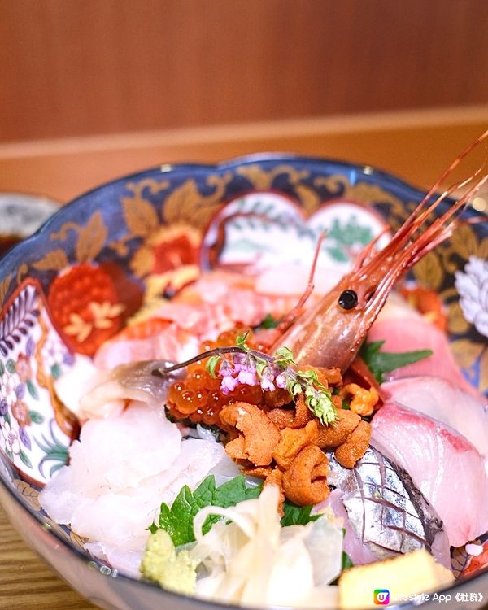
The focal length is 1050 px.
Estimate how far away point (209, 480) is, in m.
0.333
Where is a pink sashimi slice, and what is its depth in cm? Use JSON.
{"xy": [419, 340], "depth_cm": 40.2}
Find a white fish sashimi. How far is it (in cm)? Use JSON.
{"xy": [124, 480], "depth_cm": 34.1}
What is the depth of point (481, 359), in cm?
41.5
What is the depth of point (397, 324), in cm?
40.7
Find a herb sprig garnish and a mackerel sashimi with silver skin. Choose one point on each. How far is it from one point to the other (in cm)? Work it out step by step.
Herb sprig garnish: at (264, 375), depth ~ 33.4 cm
Mackerel sashimi with silver skin: at (389, 508), depth ~ 32.7 cm
Gap across the image ~ 5.7 cm
Depth gap = 33.4 - 32.7 = 0.7 cm
Total distance = sqrt(gap across the image**2 + depth gap**2) = sqrt(5.7**2 + 0.7**2) = 5.7 cm
